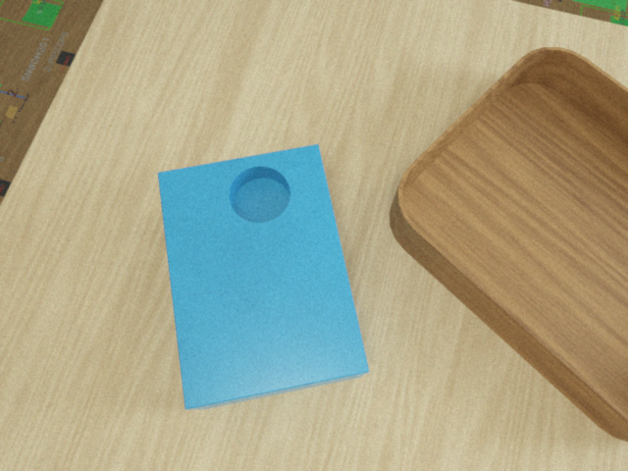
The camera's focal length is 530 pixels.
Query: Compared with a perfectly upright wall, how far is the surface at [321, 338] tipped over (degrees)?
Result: 90
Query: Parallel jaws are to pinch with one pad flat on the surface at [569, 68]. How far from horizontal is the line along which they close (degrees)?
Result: 0
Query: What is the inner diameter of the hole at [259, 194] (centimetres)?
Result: 3
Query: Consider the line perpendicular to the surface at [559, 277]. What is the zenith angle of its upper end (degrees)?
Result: 0
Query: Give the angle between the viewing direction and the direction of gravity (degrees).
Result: 18
